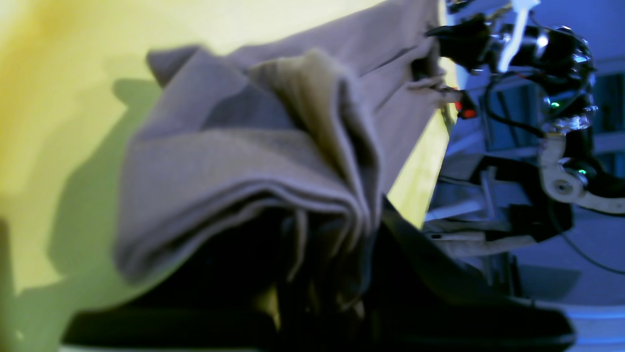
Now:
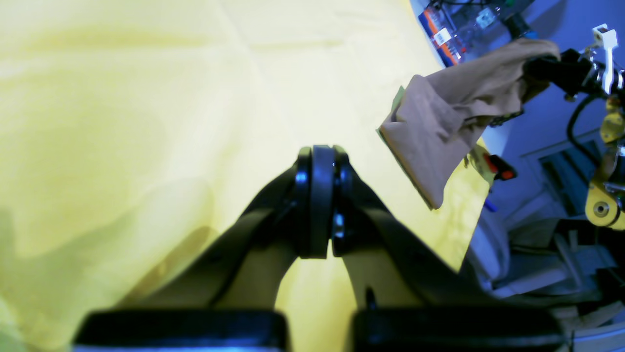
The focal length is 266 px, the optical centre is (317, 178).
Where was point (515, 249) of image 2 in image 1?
[441, 179]
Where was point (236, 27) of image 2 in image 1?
out of view
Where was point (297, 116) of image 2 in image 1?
out of view
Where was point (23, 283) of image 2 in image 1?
out of view
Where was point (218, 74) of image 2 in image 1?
out of view
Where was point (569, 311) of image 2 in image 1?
[476, 235]
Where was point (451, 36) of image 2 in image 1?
out of view
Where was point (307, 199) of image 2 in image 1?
moved
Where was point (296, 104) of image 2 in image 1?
out of view
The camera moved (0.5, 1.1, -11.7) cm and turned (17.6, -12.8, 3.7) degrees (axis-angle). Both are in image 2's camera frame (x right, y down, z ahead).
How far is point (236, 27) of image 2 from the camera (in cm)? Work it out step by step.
Same point in image 1: out of view, so can't triangulate
Depth: about 26.5 cm
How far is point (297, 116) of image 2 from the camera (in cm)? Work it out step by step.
Same point in image 1: out of view, so can't triangulate
Depth: about 28.1 cm
